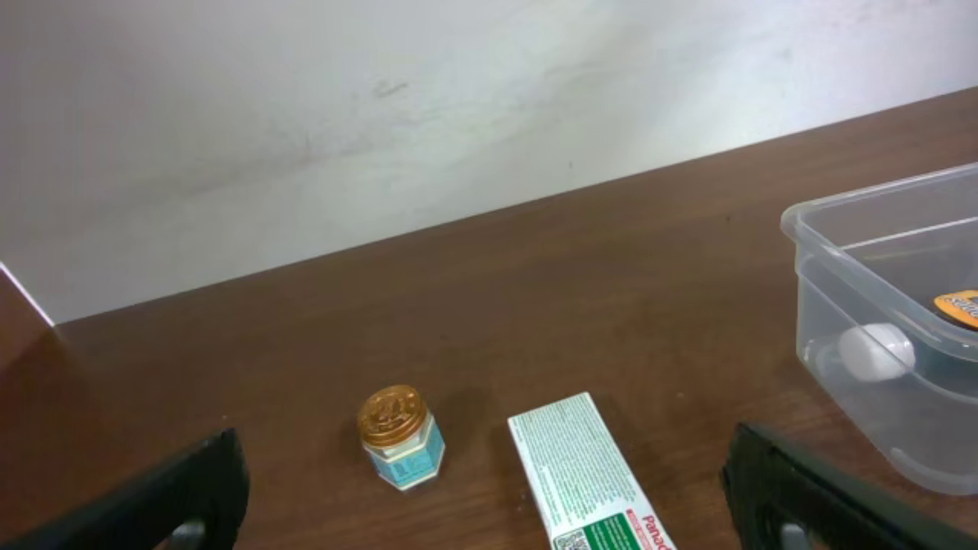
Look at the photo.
Is the container near column 884, row 237 less than 700 mm from where the fingers end? Yes.
Is the small gold-lidded jar on the gripper's right or left side? Left.
How far do you have to raise or lower the gripper, in its own frame, to point straight at the box near column 592, row 503 (millimeters)? 122 mm down.
Is the gripper more to the left than the box near column 592, row 503 is? Yes.
Suppose you drive the end effector forward by 72 mm. Would you still come up short of the small gold-lidded jar? Yes.
